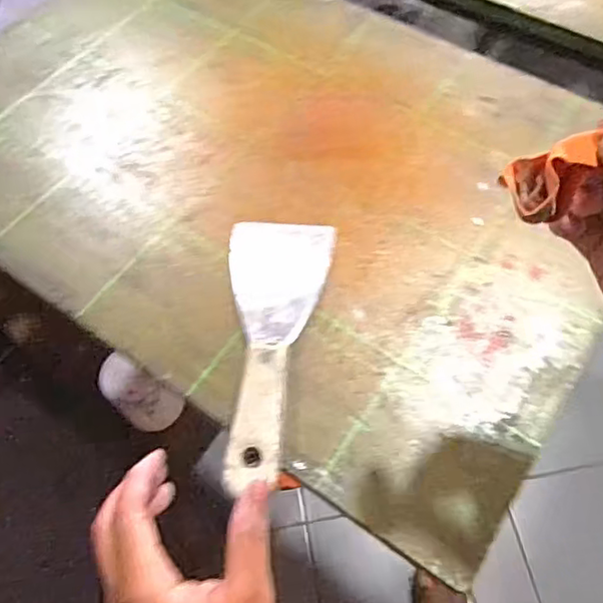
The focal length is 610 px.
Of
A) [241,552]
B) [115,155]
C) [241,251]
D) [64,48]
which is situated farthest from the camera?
[64,48]

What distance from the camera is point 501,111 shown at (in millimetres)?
510

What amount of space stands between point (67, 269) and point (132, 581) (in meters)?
0.247

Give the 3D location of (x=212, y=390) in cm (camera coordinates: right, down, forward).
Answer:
(-5.7, 5.6, 39.8)

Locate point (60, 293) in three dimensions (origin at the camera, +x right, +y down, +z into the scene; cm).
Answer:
(-17.2, -0.6, 44.3)

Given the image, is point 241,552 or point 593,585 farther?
point 593,585

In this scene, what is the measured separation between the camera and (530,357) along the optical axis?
0.402 metres

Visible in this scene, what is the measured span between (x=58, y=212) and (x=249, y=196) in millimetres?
150

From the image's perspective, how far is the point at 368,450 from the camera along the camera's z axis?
37.8cm

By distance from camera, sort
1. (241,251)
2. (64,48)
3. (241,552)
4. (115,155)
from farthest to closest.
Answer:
(64,48) → (115,155) → (241,251) → (241,552)

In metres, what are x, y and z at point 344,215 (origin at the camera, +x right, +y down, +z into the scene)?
(0.032, -0.066, 0.466)

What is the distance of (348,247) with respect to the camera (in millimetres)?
452

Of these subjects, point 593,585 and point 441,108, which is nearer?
point 441,108

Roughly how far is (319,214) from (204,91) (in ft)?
0.538

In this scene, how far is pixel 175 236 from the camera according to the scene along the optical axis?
0.462 m

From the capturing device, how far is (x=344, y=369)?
40.3cm

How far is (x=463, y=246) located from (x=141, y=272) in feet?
0.769

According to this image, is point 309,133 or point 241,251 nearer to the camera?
point 241,251

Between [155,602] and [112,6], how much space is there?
0.538 meters

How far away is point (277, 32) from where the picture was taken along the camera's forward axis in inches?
22.21

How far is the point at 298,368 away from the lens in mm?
400

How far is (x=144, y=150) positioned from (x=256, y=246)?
137mm

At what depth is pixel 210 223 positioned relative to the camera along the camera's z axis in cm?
46.6
